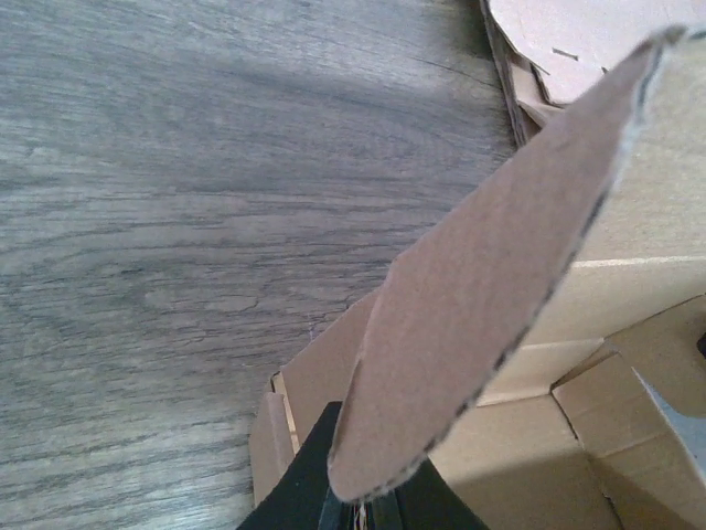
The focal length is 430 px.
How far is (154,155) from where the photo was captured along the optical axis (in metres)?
0.196

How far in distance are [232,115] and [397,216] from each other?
102 mm

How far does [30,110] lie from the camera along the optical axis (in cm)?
17.9

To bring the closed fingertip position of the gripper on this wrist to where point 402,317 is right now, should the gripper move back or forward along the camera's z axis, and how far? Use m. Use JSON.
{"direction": "back", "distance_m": 0.020}

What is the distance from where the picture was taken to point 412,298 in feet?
0.245

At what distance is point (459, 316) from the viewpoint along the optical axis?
6.2 cm

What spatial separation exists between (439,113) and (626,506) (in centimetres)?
25.3

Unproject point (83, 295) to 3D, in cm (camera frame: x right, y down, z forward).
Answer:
(-10.8, 1.0, 16.9)

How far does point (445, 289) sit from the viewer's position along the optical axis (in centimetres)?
6.7

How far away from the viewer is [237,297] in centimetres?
19.5

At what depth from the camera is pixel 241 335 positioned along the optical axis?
0.625 feet

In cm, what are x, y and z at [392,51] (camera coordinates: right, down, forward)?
(2.2, -14.1, 27.8)

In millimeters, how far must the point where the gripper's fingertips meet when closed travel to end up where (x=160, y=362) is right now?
113

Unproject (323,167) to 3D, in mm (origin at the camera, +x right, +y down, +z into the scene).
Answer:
(-18, -54, 232)

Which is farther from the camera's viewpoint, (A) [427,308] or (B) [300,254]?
(B) [300,254]

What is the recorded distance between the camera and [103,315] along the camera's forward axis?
17.0cm

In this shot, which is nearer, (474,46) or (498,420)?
(498,420)

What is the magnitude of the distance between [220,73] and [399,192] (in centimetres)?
11.4

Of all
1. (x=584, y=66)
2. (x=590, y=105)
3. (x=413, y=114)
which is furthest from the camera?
(x=584, y=66)

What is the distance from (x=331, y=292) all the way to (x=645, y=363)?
16.0 centimetres

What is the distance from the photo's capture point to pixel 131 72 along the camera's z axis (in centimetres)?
20.2

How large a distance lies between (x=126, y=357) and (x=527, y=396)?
20.7cm

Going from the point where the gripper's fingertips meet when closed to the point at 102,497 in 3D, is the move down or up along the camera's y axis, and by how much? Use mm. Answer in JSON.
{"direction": "down", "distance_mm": 48}

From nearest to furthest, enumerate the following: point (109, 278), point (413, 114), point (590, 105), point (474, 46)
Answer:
point (590, 105)
point (109, 278)
point (413, 114)
point (474, 46)

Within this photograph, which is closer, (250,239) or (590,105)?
(590,105)

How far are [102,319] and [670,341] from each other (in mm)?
249

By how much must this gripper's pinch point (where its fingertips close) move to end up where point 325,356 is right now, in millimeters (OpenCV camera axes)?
(-9, -10, 27)
